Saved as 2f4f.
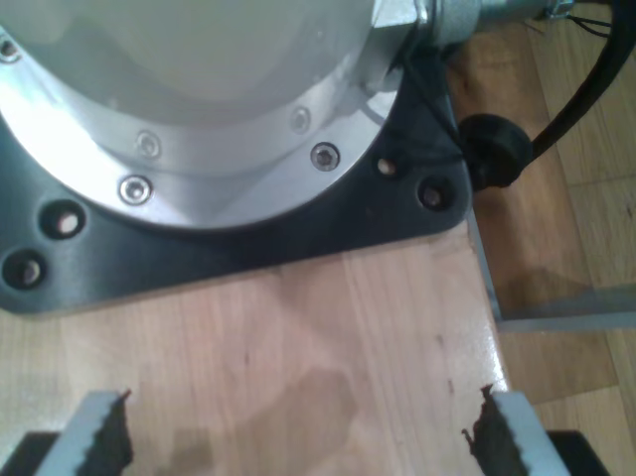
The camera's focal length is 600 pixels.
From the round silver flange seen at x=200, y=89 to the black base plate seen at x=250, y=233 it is 0.079 m.
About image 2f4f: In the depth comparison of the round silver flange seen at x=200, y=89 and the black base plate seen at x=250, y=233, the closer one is the round silver flange.
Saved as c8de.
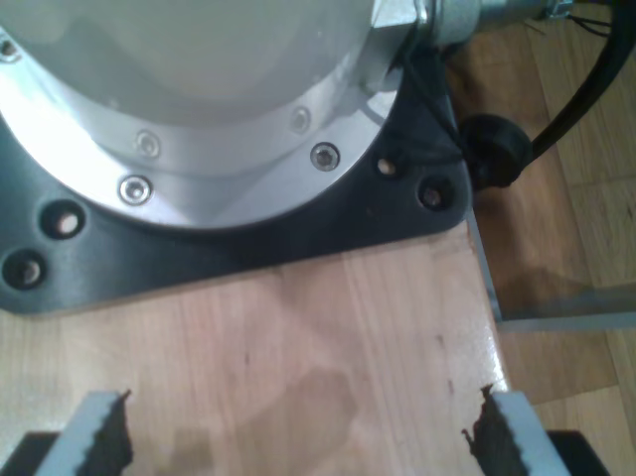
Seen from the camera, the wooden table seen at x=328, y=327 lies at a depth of 0.182 m.
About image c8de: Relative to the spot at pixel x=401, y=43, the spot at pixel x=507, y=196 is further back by 0.925 m.
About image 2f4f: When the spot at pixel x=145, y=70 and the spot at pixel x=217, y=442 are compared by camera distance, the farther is the spot at pixel x=217, y=442.
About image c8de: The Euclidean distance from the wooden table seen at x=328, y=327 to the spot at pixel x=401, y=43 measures 0.084 m.
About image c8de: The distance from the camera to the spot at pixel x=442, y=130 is 0.189 m.
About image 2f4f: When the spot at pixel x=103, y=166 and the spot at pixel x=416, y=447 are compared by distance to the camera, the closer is the spot at pixel x=103, y=166.
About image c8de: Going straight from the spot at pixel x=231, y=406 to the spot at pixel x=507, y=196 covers 0.968 m.
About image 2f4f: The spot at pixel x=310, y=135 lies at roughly 0.126 m from the camera.
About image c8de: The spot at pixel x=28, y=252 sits 0.171 m from the camera.
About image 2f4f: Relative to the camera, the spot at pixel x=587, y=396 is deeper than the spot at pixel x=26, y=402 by 0.838 m.
